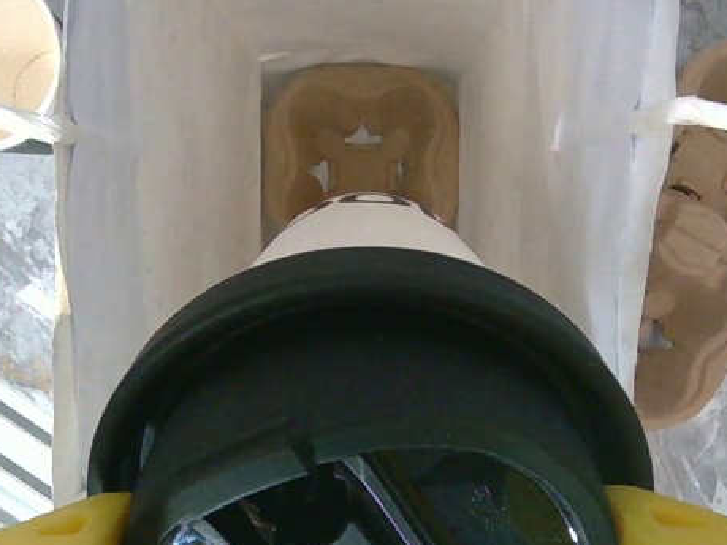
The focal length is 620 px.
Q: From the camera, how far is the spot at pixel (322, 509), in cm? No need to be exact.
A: 7
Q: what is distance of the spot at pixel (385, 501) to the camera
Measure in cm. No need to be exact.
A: 7
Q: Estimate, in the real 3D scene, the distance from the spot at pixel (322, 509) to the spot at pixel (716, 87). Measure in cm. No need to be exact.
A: 36
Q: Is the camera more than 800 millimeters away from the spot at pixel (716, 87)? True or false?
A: False
